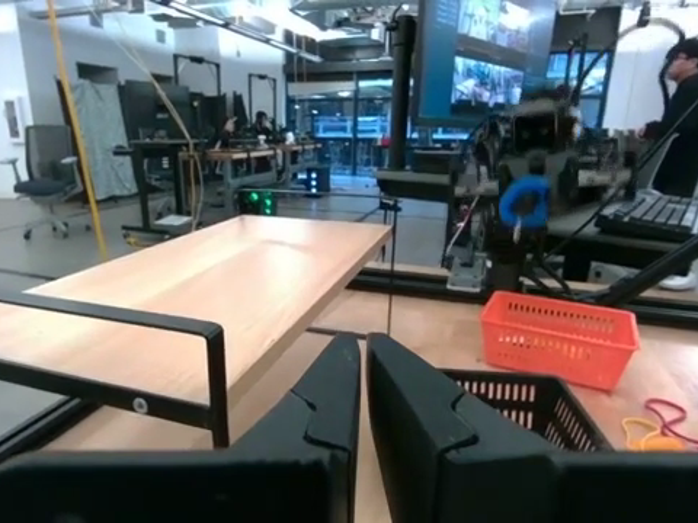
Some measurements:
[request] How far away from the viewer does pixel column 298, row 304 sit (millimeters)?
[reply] ~301 millimeters
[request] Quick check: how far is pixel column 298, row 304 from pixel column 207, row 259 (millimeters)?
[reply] ~136 millimeters
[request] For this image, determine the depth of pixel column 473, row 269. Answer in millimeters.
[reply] ~810 millimeters
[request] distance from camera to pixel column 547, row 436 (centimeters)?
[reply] ~40.0 centimeters
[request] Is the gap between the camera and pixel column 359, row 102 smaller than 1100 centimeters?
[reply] Yes
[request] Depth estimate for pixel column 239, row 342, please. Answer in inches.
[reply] ~9.6 inches
